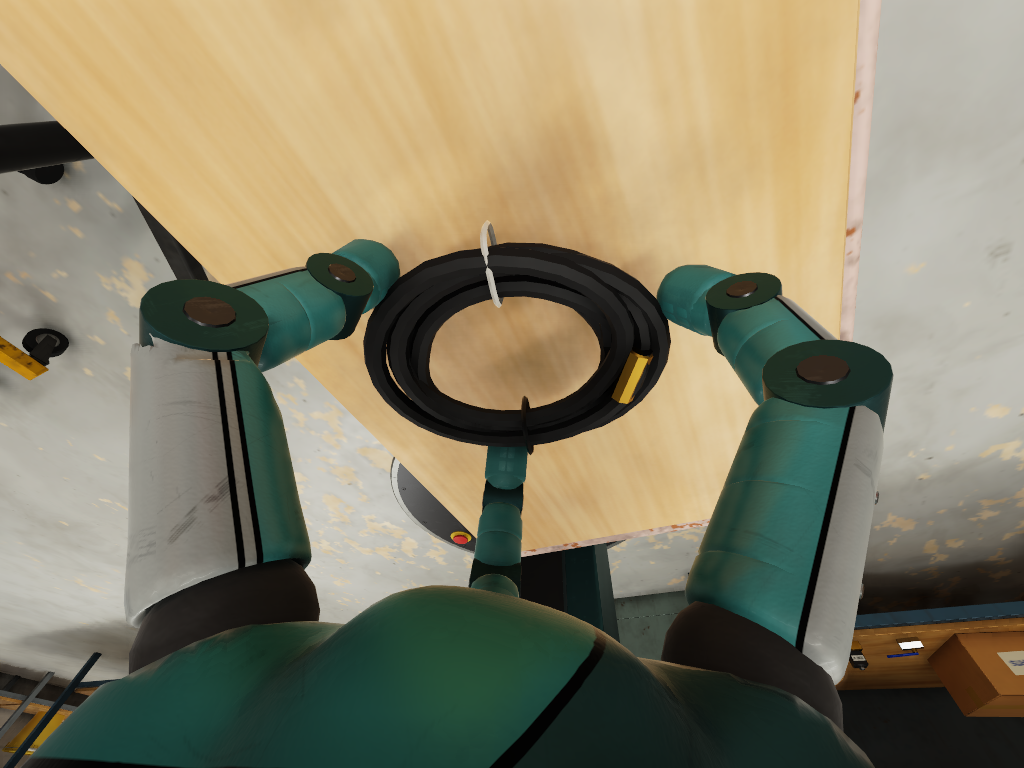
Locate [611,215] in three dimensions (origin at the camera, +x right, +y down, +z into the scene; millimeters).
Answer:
(40, -69, 150)

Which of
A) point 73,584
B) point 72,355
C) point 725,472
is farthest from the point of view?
point 73,584

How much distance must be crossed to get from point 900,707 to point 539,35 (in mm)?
2335

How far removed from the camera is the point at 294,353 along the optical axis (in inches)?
3.30

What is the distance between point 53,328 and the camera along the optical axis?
2.798 ft

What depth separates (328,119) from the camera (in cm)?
13.5

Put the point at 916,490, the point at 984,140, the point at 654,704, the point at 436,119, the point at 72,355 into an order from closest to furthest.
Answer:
the point at 654,704
the point at 436,119
the point at 984,140
the point at 72,355
the point at 916,490

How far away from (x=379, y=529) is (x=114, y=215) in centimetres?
109.6

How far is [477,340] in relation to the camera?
0.629 feet

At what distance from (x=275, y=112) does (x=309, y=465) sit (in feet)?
3.846

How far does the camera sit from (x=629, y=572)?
4.658ft

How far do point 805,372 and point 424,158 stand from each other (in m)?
0.142

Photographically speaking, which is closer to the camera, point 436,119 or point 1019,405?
point 436,119

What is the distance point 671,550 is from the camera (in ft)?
4.254

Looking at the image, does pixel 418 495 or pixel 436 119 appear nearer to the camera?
pixel 436 119

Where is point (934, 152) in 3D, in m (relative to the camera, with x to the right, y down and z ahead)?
(0.621, -0.340, 0.541)

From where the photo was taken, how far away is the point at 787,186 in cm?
13.9

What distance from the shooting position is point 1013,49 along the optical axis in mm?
469

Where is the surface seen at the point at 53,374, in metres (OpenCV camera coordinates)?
(-1.180, -0.024, 0.947)

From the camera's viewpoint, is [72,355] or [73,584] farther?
[73,584]

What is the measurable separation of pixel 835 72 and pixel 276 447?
190 millimetres

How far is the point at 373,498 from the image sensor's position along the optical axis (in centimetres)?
121.2

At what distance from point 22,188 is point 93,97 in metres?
0.923
